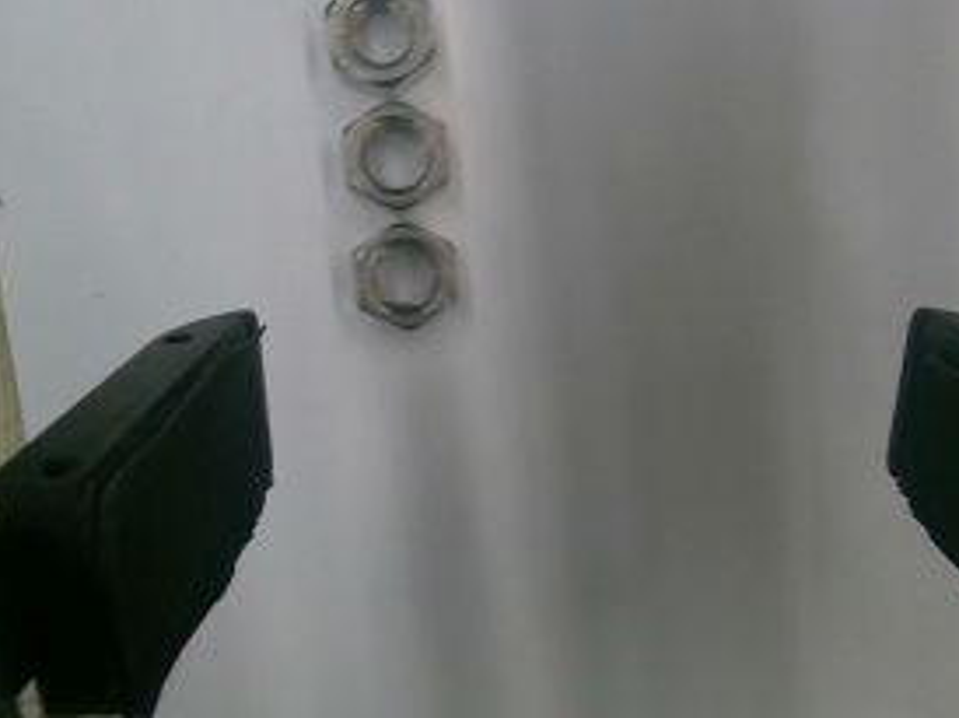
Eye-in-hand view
Give your best guess for how wide the steel hex nut at (393, 117) is. Use millimeters.
Answer: 22
